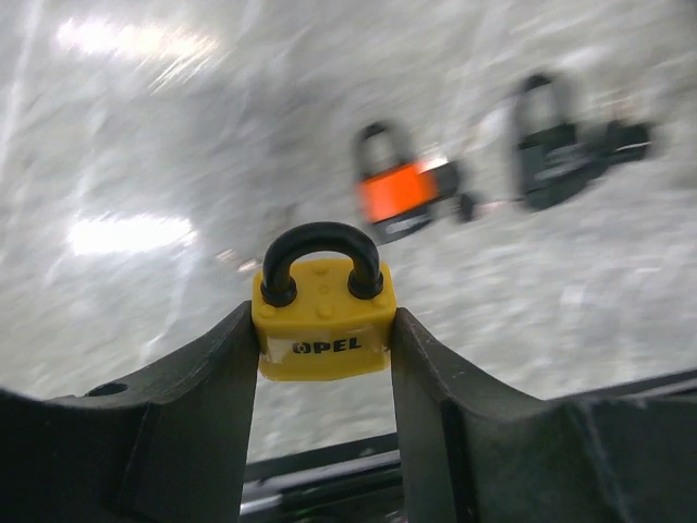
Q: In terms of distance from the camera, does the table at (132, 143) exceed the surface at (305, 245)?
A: yes
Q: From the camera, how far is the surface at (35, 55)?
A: about 0.204 m
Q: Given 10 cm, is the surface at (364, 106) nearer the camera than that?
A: no
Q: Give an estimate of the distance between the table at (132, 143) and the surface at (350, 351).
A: about 0.178 m
